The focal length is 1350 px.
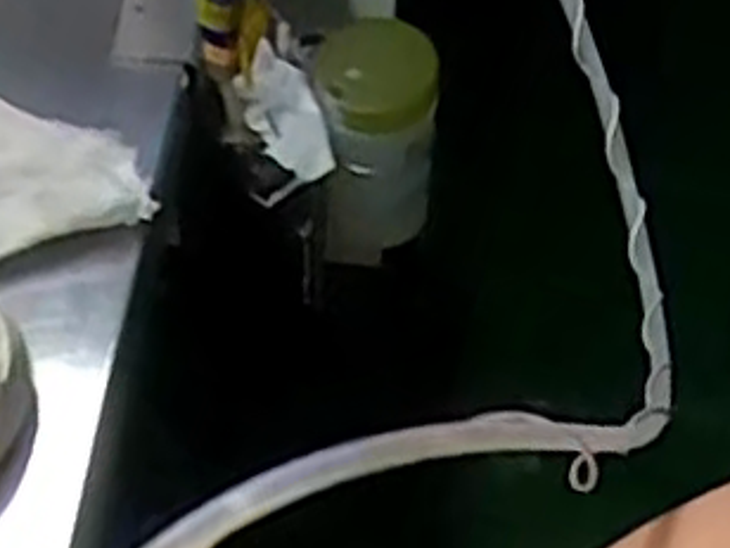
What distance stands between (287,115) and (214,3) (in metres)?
0.10

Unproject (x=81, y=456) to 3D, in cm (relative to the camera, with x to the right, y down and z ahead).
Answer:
(-12.7, 8.2, 60.2)

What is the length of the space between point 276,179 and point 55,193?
0.644 ft

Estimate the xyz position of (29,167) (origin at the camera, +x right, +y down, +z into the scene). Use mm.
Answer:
(-170, -54, 683)

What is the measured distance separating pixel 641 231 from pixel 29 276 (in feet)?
1.04

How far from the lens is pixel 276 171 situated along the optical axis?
32.74 inches

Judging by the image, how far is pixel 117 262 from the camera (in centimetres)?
68.8

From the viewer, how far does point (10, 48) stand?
845 millimetres

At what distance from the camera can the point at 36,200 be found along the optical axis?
0.67 metres

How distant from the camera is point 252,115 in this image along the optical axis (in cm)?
81.8

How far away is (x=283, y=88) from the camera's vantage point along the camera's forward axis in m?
0.83

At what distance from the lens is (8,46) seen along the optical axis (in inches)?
33.28

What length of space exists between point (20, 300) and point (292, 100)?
9.66 inches

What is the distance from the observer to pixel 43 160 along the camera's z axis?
683mm

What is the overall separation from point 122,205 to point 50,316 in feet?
0.22

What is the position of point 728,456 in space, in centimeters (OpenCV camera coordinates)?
(47.0, 23.6, 173.2)

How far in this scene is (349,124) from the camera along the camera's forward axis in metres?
0.83
